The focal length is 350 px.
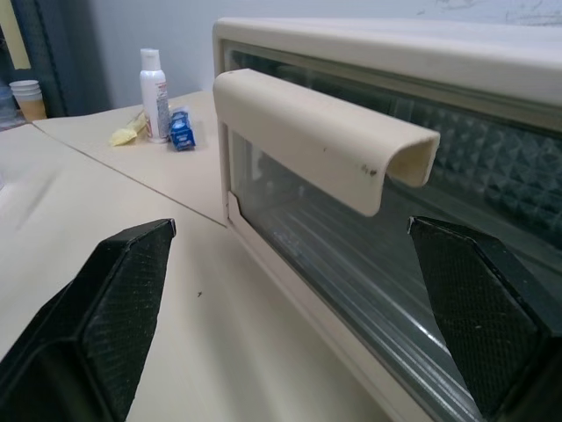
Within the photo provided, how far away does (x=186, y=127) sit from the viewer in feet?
1.773

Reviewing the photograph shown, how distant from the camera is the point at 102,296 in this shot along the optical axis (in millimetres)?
62

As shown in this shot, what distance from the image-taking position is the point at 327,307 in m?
0.212

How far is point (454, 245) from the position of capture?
7.8 cm

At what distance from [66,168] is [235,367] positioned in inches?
17.03

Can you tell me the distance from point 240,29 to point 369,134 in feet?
0.450

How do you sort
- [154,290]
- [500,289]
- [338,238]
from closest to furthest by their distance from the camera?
[500,289] < [154,290] < [338,238]

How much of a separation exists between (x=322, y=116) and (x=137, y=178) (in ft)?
1.311

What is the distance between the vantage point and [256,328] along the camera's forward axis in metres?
0.249

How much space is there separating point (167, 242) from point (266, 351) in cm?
16.3

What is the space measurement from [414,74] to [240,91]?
0.083 m

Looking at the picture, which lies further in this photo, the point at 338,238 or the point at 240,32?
the point at 338,238

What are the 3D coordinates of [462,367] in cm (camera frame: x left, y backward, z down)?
(-4.0, -7.4, 3.4)

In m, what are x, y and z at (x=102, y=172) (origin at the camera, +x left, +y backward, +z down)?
(0.248, -0.494, -0.053)

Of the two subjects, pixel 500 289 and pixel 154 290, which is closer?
pixel 500 289

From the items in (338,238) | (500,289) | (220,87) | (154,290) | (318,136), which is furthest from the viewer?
(338,238)

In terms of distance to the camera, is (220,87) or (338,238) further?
(338,238)

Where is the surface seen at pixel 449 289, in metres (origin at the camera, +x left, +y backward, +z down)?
(-0.040, -0.080, 0.019)

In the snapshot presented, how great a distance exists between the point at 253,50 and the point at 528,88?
15.5 centimetres

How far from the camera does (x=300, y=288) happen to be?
0.230 m

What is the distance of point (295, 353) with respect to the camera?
0.229m

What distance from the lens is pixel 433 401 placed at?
6.28 inches

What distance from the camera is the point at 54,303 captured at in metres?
0.061
